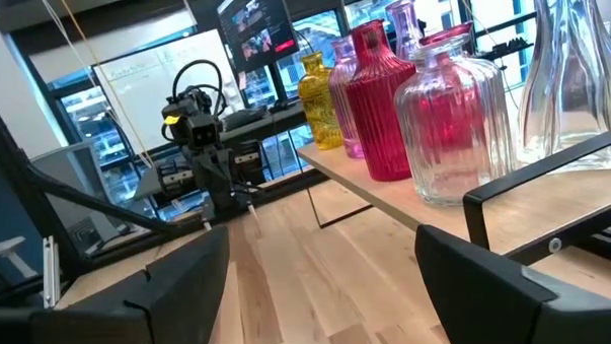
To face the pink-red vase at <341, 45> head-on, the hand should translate 44 millimeters to the right and 71 millimeters up.
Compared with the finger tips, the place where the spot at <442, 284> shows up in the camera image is lower.
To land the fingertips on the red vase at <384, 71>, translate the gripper 60 millimeters to the right, 47 millimeters up and 176 millimeters forward.
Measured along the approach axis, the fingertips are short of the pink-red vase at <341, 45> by 312 millimeters.
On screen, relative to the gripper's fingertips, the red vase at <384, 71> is higher.
